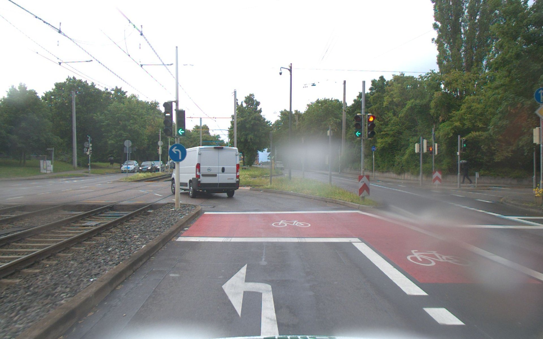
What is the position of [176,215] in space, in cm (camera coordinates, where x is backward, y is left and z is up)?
(-1296, 283, -132)

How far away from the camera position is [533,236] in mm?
10073

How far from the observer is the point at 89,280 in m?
5.68

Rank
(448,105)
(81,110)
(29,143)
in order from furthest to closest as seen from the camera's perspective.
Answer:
(81,110), (29,143), (448,105)

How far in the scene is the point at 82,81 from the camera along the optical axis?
231ft

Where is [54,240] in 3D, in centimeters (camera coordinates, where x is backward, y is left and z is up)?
(-1044, 506, -161)

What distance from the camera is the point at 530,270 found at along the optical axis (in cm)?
676

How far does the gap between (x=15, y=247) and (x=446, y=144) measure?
33.9 m

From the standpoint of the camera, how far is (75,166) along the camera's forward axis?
204ft

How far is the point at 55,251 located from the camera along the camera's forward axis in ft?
28.2

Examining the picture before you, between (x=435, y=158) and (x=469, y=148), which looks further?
(x=435, y=158)

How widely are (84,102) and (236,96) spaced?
24.5 meters

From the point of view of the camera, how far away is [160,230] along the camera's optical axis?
9612 millimetres

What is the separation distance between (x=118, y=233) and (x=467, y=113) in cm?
3195

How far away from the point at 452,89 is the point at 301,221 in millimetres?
30867

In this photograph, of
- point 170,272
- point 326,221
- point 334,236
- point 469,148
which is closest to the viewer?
point 170,272

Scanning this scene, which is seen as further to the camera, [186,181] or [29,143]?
[29,143]

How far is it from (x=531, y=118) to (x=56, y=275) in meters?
18.6

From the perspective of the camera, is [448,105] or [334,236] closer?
[334,236]

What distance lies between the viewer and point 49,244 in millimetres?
9880

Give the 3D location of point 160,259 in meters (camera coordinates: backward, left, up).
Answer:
(-7.39, 1.87, -1.43)

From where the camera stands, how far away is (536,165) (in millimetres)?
36795

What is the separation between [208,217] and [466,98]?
2960 cm
